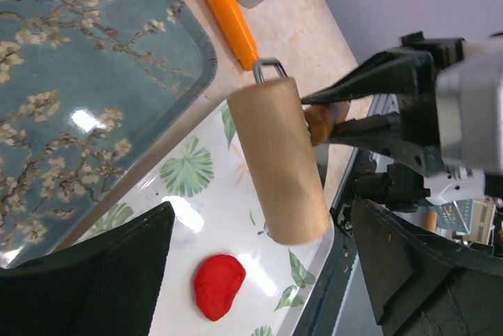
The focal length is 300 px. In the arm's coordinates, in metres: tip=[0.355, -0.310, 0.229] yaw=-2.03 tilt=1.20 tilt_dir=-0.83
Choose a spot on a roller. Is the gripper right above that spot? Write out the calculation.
Roller: at (280, 161)
Where the gripper would land: (126, 215)
Gap right in the image ≈ 0.016 m
Gap up in the image ≈ 0.026 m
Image right, in the arm's axes = (cos(yaw), sin(yaw)) = (cos(-2.03), sin(-2.03)) = (-0.443, -0.896)
Image up, in the arm's axes = (-sin(yaw), cos(yaw)) = (0.896, -0.443)
Move = gap right · image right + gap up · image up = 0.016 · (-0.443, -0.896) + 0.026 · (0.896, -0.443) = (0.016, -0.026) m
New position = tip + move = (0.355, -0.310) + (0.016, -0.026) = (0.371, -0.336) m
Length of the move = √(0.016² + (-0.026)²) = 0.031 m
Lined up (within 0.02 m)? 0.031 ≥ 0.02, so no
